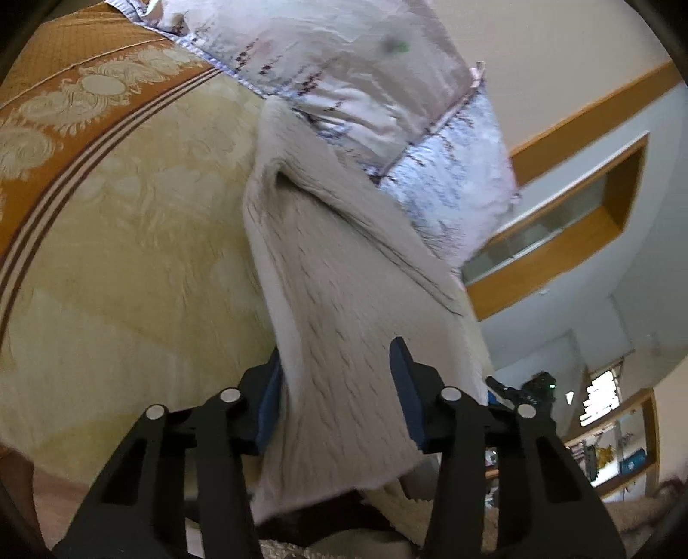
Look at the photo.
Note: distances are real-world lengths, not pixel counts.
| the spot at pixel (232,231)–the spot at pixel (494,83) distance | 68.8 centimeters |
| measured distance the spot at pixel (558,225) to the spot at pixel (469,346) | 175.4 centimeters |
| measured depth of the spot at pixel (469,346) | 48.4 centimeters |
